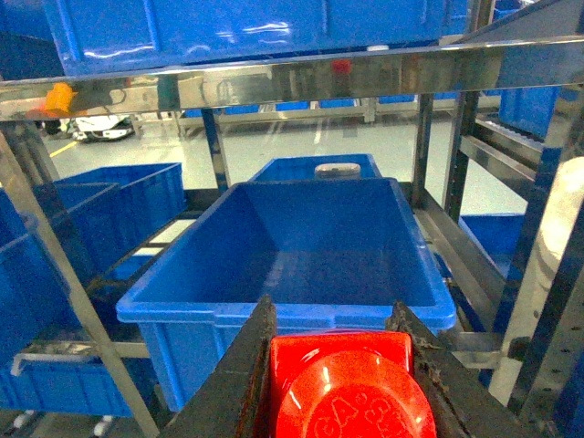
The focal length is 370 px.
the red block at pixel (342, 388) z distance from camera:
2.6 in.
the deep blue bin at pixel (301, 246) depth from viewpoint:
33.1 in.
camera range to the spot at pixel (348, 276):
28.8 in.
